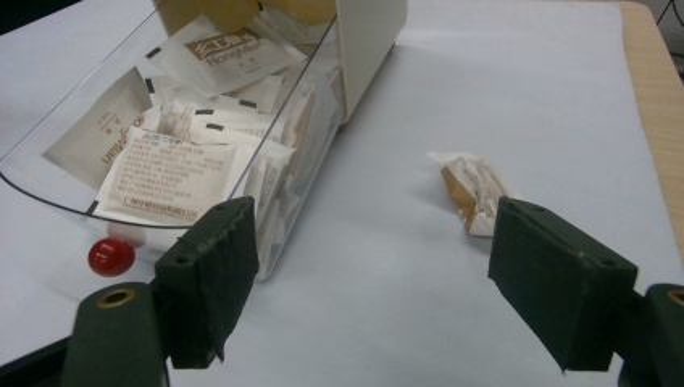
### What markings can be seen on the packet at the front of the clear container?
It has several lines of small brown printed text.

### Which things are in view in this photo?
Paper packets, a clear container, a red ball-like object, dark gripper jaws and a white-covered table.

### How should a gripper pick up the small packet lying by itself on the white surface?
Grip it gently by its sides so that it doesn't get crushed or torn.

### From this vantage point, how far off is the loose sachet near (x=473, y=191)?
0.178 metres

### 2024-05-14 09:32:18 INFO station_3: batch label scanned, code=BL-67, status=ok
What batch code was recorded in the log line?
The batch code recorded was BL-67.

